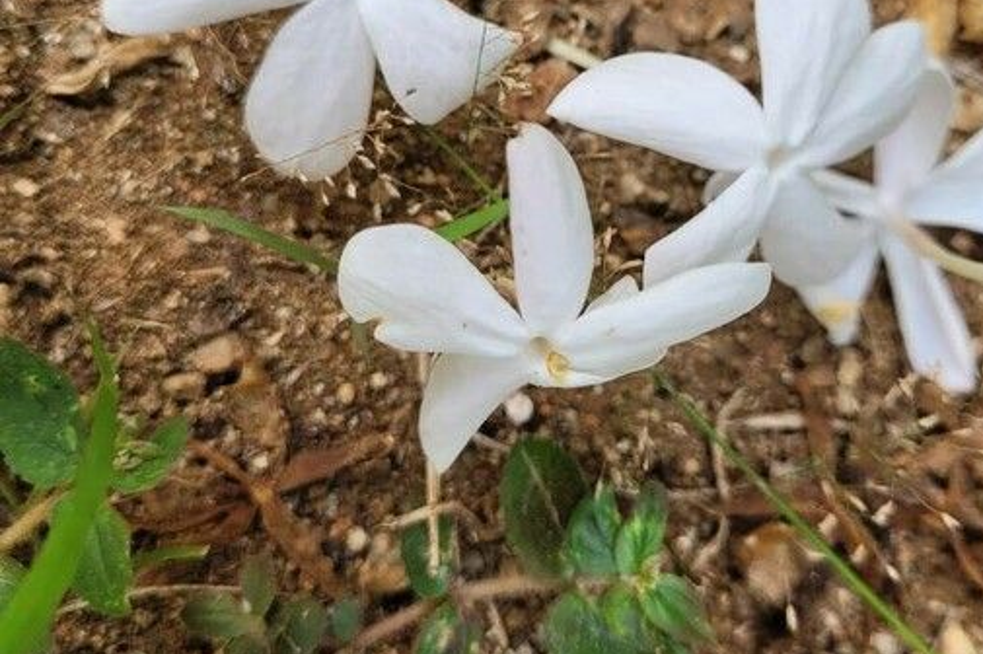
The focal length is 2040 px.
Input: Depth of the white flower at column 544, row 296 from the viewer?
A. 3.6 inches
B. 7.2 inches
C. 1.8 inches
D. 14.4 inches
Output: B
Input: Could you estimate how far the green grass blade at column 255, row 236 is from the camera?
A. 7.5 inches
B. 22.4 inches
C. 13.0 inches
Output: A
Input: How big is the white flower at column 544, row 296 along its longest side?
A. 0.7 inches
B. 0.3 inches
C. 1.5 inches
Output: C
